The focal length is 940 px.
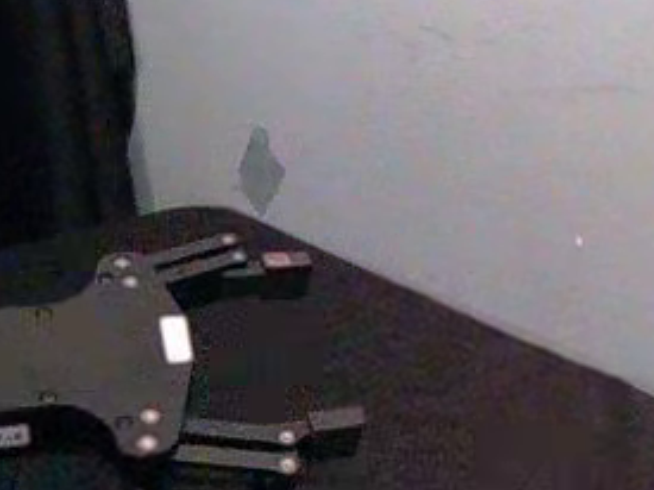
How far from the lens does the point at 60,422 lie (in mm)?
305

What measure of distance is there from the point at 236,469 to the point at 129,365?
1.97 inches

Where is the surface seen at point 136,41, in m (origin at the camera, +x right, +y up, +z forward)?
(-0.178, 0.195, 0.929)

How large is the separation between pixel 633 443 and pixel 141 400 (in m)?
0.277

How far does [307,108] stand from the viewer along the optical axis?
72.8 centimetres

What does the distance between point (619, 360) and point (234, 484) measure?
1.007ft

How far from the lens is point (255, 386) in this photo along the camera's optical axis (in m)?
0.567

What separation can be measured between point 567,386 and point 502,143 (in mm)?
153

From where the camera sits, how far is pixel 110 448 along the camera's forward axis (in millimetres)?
302

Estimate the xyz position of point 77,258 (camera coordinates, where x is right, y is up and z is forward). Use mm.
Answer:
(-190, -10, 762)

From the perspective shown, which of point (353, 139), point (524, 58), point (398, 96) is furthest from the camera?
point (353, 139)

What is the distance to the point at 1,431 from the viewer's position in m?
0.302

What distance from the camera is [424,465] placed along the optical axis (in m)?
0.477

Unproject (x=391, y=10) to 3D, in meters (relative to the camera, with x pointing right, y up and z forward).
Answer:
(0.044, 0.156, 0.622)

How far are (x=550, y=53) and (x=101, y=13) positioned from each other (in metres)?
0.527

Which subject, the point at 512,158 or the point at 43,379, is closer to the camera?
the point at 43,379

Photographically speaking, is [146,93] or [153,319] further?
[146,93]

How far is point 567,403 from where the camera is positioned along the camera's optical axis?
20.19 inches

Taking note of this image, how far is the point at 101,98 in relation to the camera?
0.935 metres

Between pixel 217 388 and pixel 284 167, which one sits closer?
pixel 217 388

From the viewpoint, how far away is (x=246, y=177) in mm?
829

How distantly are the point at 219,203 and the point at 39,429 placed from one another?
58.2 centimetres

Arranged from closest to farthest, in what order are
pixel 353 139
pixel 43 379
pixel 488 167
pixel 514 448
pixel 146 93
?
pixel 43 379 < pixel 514 448 < pixel 488 167 < pixel 353 139 < pixel 146 93
